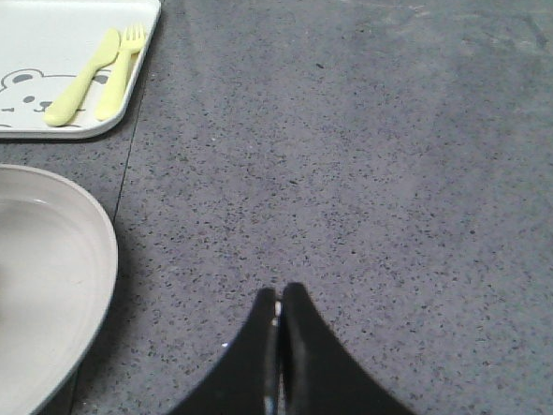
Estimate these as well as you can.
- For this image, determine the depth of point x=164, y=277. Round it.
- Approx. 28 centimetres.
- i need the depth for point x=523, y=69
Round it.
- Approx. 47 centimetres.
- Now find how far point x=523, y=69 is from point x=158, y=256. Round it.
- Approx. 41 centimetres.
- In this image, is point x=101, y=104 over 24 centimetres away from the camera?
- Yes.
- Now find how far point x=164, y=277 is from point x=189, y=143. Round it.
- Approx. 13 centimetres.
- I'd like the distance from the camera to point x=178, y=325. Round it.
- Approx. 26 centimetres.
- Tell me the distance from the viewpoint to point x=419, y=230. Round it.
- Approx. 31 centimetres.
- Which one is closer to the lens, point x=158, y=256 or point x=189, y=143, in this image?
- Point x=158, y=256.
